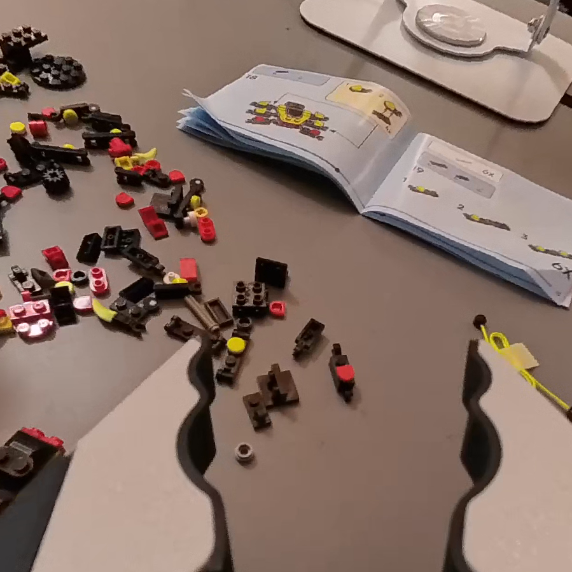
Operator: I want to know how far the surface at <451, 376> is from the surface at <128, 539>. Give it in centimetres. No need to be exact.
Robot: roughly 20 cm
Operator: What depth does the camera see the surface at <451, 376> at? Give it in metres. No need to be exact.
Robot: roughly 0.24 m
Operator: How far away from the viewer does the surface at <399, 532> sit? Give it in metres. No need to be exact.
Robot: roughly 0.19 m
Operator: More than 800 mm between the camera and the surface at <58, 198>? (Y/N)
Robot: N
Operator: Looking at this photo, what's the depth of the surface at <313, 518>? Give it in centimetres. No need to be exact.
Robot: roughly 19 cm
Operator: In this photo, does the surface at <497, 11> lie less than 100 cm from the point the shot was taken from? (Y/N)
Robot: Y
